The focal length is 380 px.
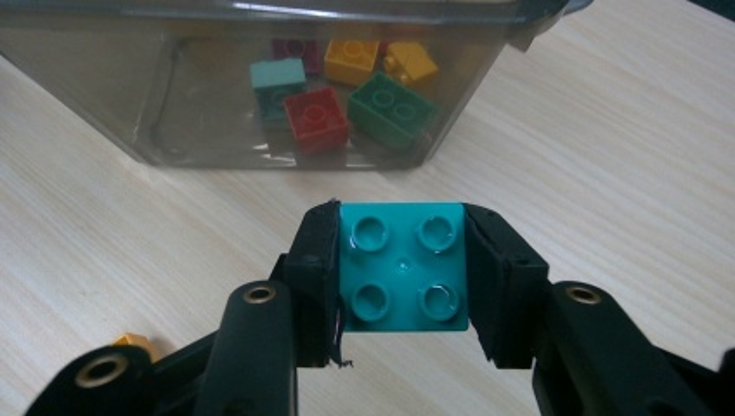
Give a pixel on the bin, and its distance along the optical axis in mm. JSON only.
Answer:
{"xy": [104, 96], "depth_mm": 162}

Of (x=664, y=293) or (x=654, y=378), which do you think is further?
(x=664, y=293)

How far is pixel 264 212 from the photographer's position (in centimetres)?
22.7

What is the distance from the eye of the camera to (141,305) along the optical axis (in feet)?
0.66

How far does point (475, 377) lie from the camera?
19.6 centimetres

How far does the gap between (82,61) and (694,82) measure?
403 millimetres

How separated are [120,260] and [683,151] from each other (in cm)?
37.6

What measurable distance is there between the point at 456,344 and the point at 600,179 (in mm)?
152

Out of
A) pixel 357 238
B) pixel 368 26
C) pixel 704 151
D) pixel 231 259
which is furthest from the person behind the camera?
pixel 704 151

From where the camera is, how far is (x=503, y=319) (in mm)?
73

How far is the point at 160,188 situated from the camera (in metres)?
0.23

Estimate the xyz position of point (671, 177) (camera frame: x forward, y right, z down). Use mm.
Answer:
(257, 210, -21)

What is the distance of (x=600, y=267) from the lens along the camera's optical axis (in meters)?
0.23

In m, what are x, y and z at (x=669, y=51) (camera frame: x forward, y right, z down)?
(0.312, 0.253, -0.130)

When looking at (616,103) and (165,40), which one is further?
(616,103)

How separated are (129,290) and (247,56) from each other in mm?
147

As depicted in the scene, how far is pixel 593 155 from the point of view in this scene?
0.856ft

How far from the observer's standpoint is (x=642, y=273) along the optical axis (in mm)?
226

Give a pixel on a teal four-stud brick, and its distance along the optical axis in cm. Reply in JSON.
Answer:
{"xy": [403, 266], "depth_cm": 9.2}
